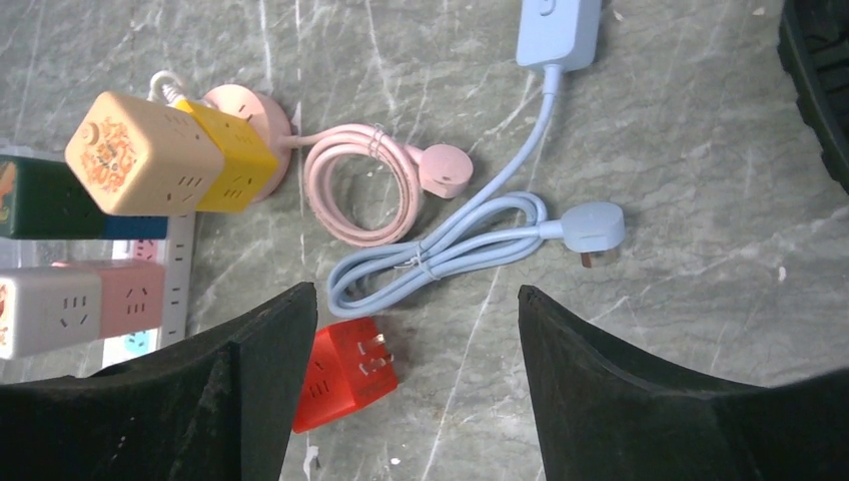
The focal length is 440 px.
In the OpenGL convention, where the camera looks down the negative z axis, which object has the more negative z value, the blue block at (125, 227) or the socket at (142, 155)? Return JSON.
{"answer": "the blue block"}
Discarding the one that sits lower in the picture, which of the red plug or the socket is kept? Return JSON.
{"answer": "the socket"}
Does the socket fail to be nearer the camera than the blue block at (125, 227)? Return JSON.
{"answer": "no"}
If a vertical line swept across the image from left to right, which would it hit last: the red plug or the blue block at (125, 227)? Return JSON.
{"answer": "the red plug"}
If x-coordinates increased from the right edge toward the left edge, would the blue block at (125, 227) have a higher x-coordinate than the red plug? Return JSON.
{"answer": "yes"}
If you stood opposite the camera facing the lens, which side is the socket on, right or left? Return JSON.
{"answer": "right"}
